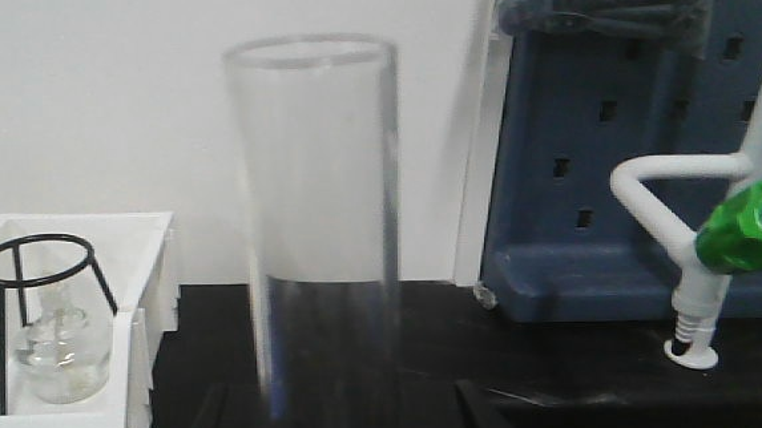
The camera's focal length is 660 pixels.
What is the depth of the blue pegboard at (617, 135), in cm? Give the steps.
Physical span ≈ 21.8 cm
Opposite edges: (504, 119), (728, 152)
Span in pixels = sqrt((728 - 504)^2 + (152 - 119)^2) = 226 px
Depth = focal length * physical span / span in pixels = 660 * 21.8 / 226 = 63.7 cm
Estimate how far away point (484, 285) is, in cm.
68.0
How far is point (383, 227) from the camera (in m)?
0.09
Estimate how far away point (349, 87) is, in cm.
8.3
